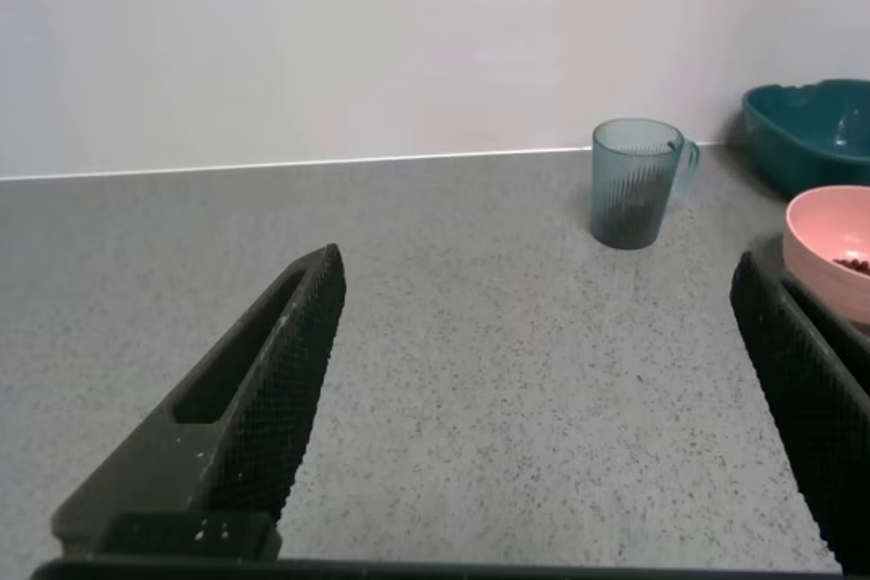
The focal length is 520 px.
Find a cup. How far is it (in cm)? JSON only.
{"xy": [627, 223], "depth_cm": 50.9}
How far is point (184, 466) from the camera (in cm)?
6.7
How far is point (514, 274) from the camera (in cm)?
50.8
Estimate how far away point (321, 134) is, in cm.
68.2
